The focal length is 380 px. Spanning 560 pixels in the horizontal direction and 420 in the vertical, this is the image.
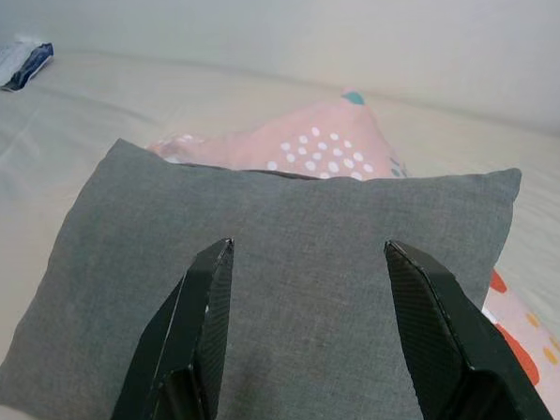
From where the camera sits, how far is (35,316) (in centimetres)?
32.6

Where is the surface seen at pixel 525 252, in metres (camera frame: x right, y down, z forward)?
(0.454, 0.079, 0.706)

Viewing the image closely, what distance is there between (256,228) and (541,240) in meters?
0.71

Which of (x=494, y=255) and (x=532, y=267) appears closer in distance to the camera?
(x=494, y=255)

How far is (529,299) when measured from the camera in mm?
627

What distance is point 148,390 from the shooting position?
0.06 m

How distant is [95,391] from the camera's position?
263 millimetres

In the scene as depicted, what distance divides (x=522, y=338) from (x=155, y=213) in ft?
1.15

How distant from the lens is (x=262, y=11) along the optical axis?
33.82 inches

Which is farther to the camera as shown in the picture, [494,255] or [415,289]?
[494,255]

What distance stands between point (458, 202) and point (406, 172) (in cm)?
26.6

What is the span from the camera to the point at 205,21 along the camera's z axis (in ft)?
2.88

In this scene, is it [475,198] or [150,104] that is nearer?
[475,198]

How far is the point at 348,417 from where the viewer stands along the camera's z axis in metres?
0.21

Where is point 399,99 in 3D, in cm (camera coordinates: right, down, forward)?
(31.9, -29.5, 101.5)

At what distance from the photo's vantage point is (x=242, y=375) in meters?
0.23

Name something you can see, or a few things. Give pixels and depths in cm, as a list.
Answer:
- pink patterned pillow [325, 144]: 49.0 cm

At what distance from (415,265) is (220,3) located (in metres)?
0.91
